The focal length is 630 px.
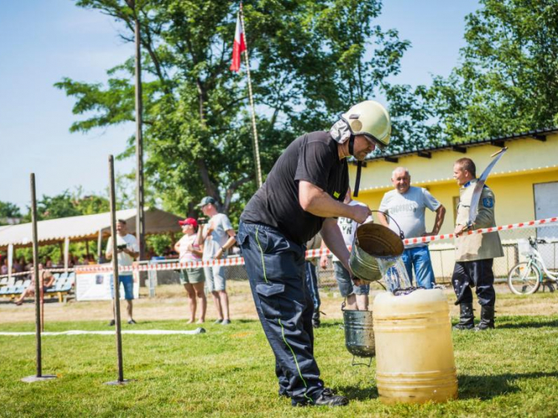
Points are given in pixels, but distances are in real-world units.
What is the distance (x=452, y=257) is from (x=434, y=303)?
14.8 m

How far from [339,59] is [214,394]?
2729 centimetres

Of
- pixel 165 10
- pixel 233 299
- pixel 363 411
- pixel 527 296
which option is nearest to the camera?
pixel 363 411

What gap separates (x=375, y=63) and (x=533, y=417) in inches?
1247

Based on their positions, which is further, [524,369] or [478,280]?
[478,280]

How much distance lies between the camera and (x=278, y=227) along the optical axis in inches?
177

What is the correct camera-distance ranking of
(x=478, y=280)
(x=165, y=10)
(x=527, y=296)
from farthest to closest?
(x=165, y=10), (x=527, y=296), (x=478, y=280)

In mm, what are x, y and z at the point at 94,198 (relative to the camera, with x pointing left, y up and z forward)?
(18879, 1031, 64252)

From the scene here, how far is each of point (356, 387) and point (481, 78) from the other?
31.1m

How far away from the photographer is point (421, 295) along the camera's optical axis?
4165mm

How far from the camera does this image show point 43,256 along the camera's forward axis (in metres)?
41.0

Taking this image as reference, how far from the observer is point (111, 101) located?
31483 mm

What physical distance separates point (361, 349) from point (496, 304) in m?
7.34

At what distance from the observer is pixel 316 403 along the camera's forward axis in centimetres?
425

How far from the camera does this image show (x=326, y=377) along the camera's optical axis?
17.4ft

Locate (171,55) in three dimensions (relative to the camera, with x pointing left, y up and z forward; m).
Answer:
(5.36, 7.65, 31.20)

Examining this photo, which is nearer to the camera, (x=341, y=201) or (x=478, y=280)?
(x=341, y=201)

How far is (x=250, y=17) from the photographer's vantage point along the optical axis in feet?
91.6

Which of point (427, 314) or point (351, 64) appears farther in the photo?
point (351, 64)

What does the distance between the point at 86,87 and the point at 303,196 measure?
29.4 m

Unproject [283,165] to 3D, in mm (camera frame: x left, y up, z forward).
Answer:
(-29, 309, 4516)

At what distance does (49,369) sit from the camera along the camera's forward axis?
718cm

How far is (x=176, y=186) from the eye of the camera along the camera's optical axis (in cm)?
3011
